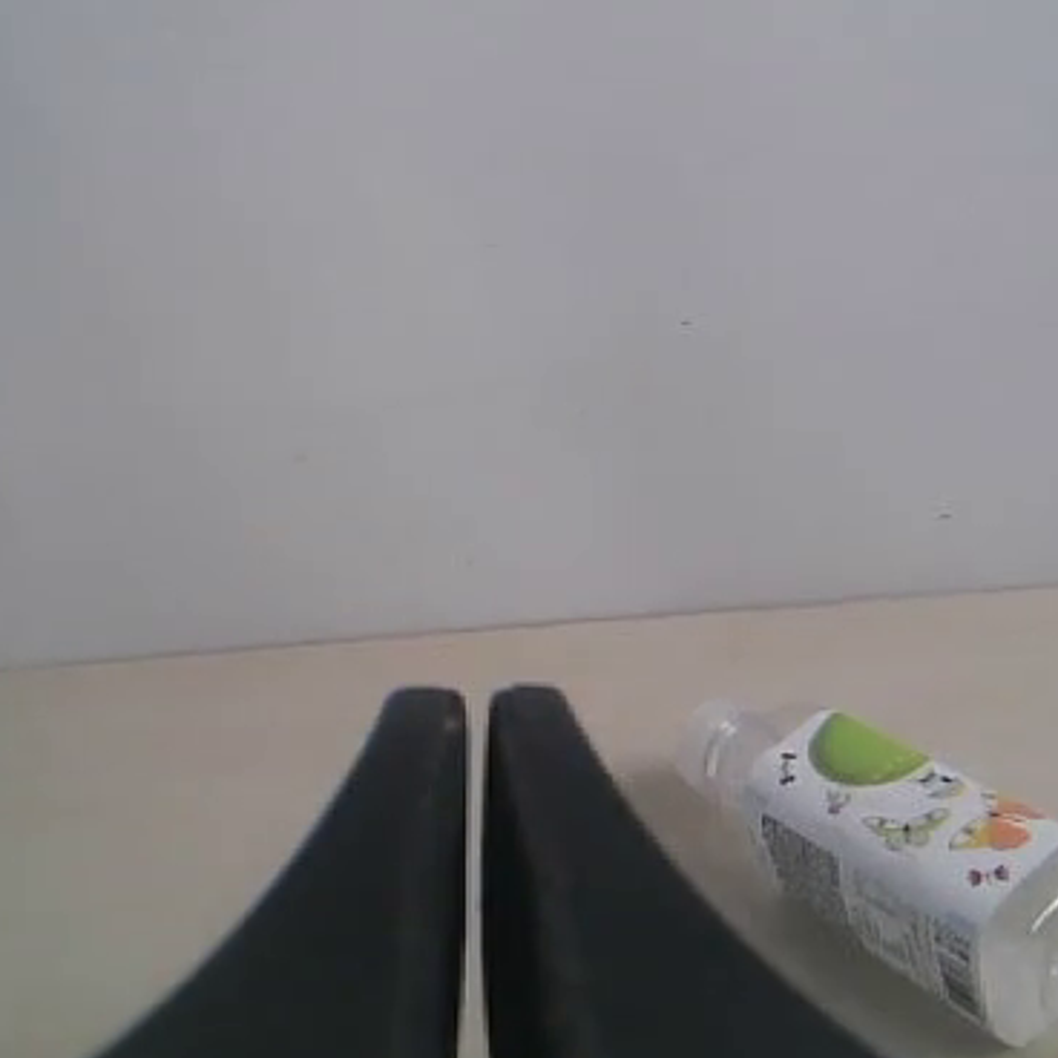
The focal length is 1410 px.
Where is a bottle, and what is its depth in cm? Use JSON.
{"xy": [907, 866], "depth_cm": 47.4}
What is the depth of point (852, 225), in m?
0.594
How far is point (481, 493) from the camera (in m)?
0.729
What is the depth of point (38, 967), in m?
0.662
